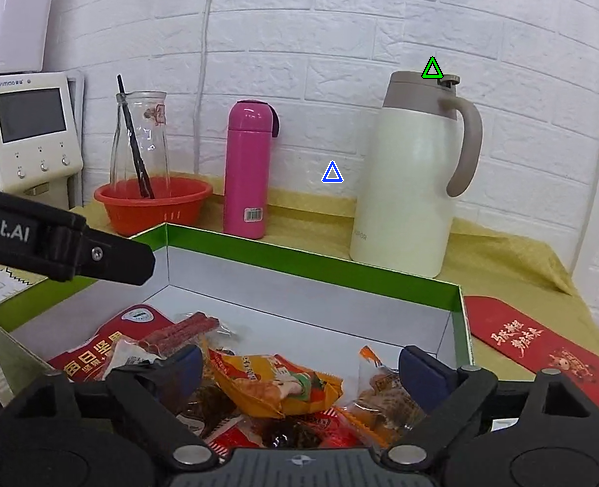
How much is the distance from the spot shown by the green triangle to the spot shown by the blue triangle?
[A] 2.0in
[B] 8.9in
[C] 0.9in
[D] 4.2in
B
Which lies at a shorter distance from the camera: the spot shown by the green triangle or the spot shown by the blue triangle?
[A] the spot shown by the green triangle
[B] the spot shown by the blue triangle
A
